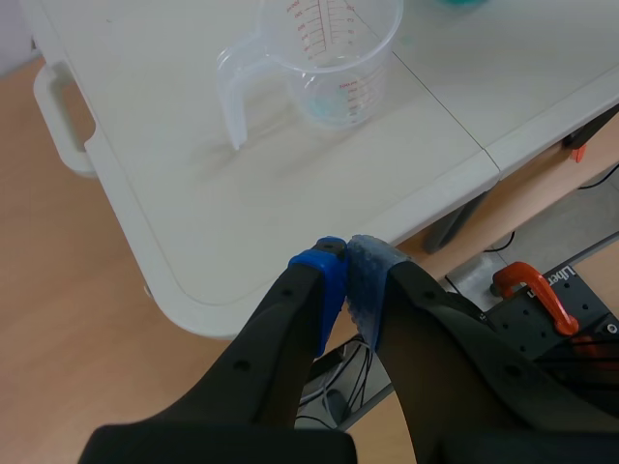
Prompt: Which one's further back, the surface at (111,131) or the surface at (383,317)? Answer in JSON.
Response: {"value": "surface at (111,131)"}

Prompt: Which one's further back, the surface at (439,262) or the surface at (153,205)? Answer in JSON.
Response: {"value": "surface at (439,262)"}

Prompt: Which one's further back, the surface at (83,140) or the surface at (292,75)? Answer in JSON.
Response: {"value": "surface at (83,140)"}

